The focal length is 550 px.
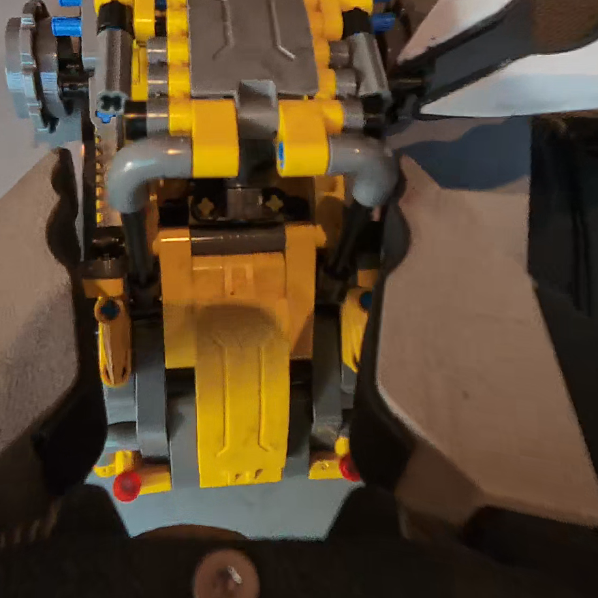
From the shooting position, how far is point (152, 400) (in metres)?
0.133

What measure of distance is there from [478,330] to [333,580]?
4.4 centimetres

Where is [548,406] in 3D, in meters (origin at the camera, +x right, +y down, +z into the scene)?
(0.031, 0.012, 0.078)

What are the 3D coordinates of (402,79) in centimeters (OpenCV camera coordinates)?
(2.7, -5.9, 14.2)

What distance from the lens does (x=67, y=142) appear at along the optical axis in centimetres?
17.4

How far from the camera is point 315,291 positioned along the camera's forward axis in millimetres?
135

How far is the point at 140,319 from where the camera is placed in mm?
132

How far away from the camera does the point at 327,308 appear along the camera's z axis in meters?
0.142

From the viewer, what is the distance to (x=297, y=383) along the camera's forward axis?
147mm

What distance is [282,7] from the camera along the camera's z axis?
101 mm

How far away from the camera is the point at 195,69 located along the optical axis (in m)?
0.093

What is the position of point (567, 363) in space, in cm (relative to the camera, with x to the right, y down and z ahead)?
(3.6, 0.7, 8.4)

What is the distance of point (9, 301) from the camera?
0.268ft
